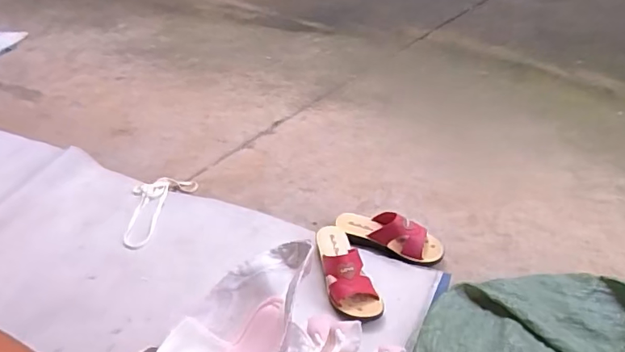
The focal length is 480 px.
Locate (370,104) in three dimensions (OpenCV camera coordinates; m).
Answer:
(0.186, -0.231, 1.562)

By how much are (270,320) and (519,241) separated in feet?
2.318

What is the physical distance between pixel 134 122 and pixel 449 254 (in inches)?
38.94

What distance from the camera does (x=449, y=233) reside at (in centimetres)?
106.9

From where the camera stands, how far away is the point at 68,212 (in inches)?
45.91

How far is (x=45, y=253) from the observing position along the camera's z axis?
3.449 feet

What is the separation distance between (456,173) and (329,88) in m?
0.569

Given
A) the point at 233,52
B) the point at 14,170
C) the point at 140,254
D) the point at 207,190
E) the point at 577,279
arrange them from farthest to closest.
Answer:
the point at 233,52
the point at 14,170
the point at 207,190
the point at 140,254
the point at 577,279

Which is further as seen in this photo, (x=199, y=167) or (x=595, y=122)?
(x=595, y=122)

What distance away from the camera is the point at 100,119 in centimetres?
149.0

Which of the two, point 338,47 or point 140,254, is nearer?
point 140,254

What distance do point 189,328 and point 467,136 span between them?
1120 millimetres

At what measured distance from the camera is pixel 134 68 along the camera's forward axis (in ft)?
5.768

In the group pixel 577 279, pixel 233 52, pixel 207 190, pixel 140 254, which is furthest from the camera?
pixel 233 52

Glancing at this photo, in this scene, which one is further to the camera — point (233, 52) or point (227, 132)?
point (233, 52)

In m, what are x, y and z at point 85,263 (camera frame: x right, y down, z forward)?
(-0.478, 0.184, 1.016)

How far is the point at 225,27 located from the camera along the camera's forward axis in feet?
6.915

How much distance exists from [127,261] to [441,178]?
2.511ft

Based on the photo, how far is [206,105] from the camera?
1556 mm

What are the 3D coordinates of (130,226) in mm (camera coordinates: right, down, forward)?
(-414, 115, 1099)

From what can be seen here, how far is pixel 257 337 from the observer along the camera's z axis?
543mm

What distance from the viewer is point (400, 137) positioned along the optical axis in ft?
4.643

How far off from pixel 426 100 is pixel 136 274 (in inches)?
42.15
